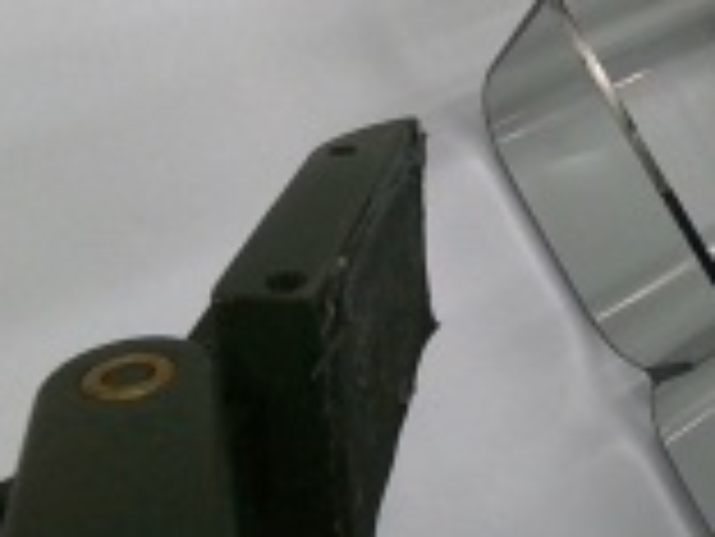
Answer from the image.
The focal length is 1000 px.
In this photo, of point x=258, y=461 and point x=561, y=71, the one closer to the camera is point x=258, y=461.
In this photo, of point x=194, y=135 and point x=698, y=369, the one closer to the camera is point x=698, y=369.
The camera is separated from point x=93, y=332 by 0.164m.
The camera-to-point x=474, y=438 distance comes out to 0.170m.
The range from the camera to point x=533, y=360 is 0.175m.
